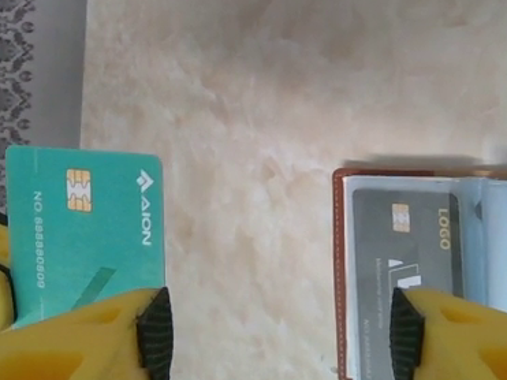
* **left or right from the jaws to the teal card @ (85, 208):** Left.
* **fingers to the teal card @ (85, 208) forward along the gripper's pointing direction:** 47 mm.
